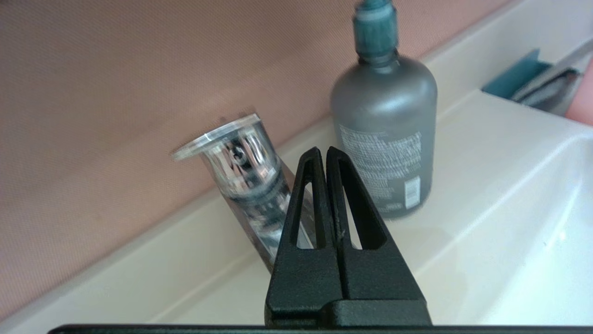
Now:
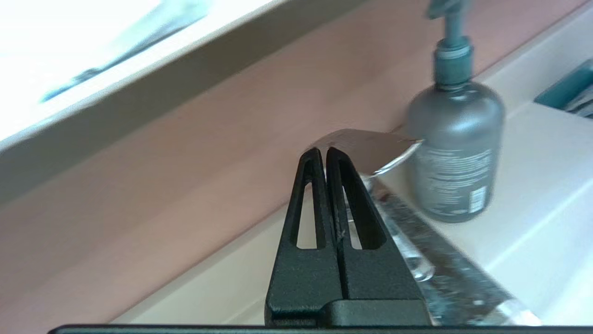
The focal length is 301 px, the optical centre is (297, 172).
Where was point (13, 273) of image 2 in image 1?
out of view
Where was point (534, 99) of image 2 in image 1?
[482, 88]
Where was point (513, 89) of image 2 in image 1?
[458, 75]
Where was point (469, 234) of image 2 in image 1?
[406, 232]
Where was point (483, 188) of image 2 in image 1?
[418, 179]
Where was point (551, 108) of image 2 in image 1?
[499, 97]
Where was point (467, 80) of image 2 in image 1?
[392, 49]
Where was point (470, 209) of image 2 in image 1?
[406, 204]
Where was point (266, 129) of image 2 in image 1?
[161, 106]
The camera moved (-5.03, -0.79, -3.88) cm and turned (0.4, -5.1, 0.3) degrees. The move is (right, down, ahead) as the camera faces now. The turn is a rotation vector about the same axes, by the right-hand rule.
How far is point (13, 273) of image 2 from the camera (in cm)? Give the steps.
In image 1: out of view, so can't triangulate
Depth by eye ~ 21.9 cm
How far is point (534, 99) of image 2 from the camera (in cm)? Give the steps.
In image 1: (482, 88)
Lens distortion: small
Corrected for the turn = (482, 88) rotated by (-0.4, 5.1, -0.3) degrees = (520, 84)
Shift in y = 84 - 99 = -15 px
Pixels from centre = 84 - 172 = -88 px
Depth = (focal length * move down - pixels from centre * move ahead) / shift = (301 * (-0.79) - (-88) * (-3.88)) / (-15) = (-237.79 - 341.44) / (-15) = -579.23 / (-15) = 38.6 cm
